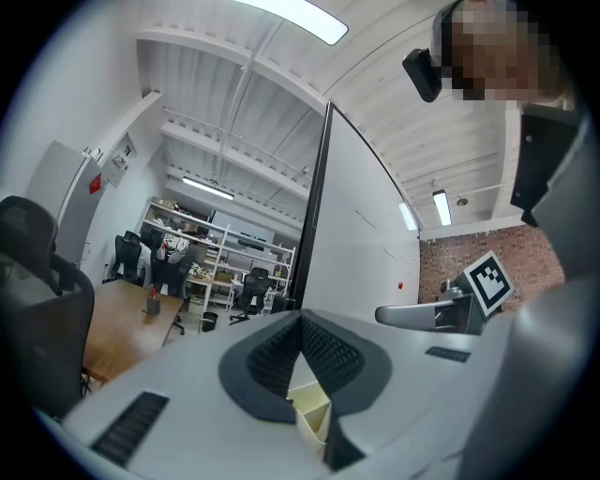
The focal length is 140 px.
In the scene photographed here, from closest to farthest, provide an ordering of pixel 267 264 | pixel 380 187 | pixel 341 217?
pixel 341 217
pixel 380 187
pixel 267 264

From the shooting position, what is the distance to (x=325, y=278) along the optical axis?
0.28 meters

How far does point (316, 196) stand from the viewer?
29.1 cm

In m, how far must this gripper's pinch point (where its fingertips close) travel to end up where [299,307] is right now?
0.14

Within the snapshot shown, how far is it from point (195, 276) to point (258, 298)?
4.518ft

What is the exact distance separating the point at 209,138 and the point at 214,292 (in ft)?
13.33

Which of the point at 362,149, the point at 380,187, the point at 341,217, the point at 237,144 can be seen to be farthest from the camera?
the point at 237,144

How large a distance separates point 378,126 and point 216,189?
3.53 metres

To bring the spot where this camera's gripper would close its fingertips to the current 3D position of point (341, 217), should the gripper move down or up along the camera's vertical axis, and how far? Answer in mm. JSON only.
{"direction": "up", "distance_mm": 104}

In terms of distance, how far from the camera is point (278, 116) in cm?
165.4

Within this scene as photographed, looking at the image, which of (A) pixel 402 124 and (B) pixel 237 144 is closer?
(A) pixel 402 124

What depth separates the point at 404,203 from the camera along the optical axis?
848 mm

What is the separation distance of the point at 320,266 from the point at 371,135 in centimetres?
232.7

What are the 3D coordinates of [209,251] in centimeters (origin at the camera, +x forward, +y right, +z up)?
(338.4, -243.5, -34.5)

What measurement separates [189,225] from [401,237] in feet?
15.15

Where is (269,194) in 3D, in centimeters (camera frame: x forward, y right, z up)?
(388.6, -89.6, 126.7)

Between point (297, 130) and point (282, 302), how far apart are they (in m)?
2.41

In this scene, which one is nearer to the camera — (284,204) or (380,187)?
(380,187)

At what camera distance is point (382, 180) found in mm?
585

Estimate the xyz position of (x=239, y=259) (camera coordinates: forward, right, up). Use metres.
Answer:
(4.656, -2.130, -0.710)

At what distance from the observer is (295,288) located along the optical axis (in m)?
0.23

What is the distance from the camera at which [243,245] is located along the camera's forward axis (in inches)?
183.39

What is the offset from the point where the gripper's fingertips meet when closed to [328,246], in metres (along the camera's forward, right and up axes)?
(0.183, 0.050, 0.038)

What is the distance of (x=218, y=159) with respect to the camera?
229.2cm

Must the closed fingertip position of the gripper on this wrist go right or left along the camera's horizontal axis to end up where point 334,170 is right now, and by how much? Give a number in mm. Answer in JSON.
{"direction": "right", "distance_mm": 79}

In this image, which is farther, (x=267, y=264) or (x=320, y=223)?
(x=267, y=264)

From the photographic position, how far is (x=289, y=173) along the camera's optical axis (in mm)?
2892
